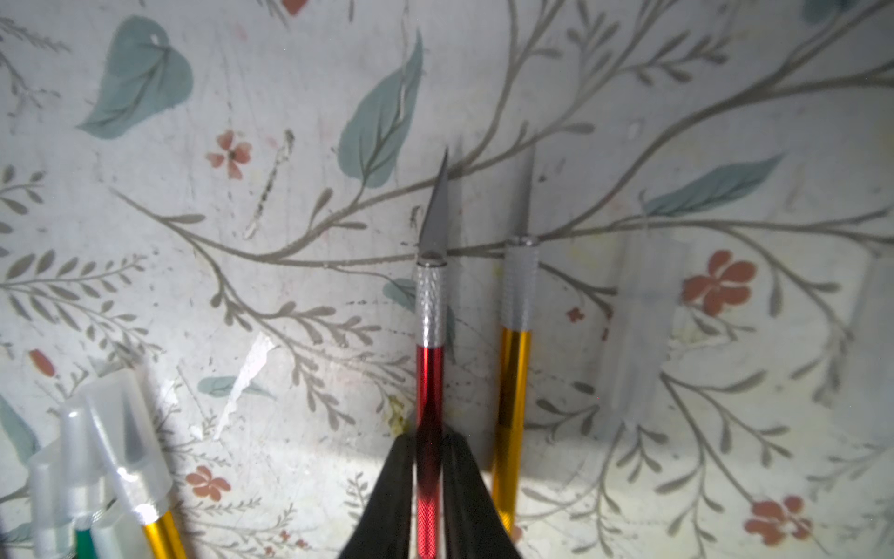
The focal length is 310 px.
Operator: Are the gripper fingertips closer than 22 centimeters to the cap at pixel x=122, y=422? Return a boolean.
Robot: True
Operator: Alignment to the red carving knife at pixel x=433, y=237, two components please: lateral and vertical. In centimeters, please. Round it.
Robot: left: 0, then up: 6
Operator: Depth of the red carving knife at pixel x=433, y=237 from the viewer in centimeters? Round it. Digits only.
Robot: 8
